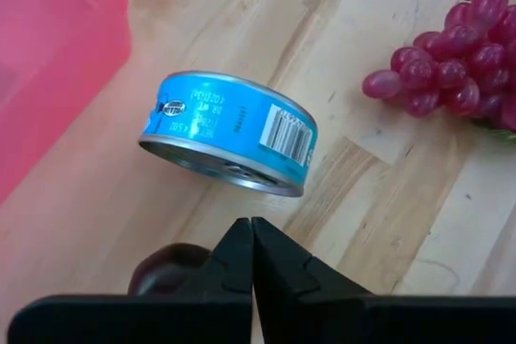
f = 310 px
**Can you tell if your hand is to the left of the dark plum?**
no

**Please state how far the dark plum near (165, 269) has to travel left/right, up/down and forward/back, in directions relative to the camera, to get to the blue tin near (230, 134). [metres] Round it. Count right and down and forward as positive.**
0.03, -0.06, -0.04

